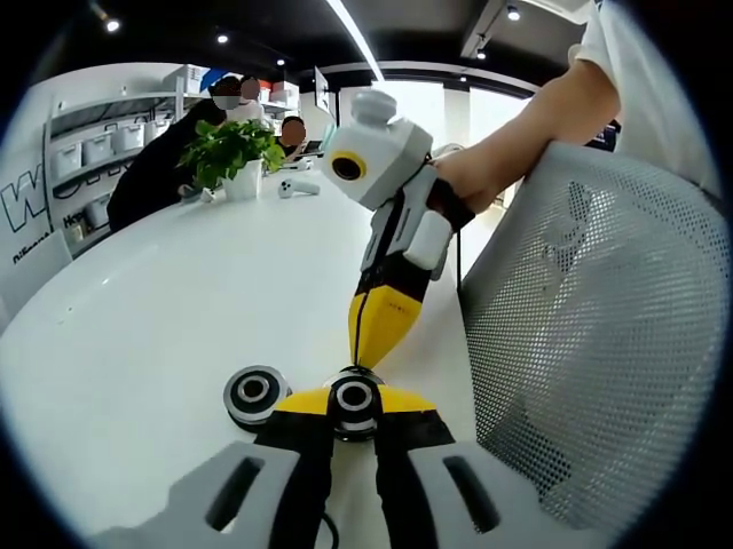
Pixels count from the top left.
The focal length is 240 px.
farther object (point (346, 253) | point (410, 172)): Point (346, 253)
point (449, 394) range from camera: 0.14 m
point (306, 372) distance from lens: 0.16 m
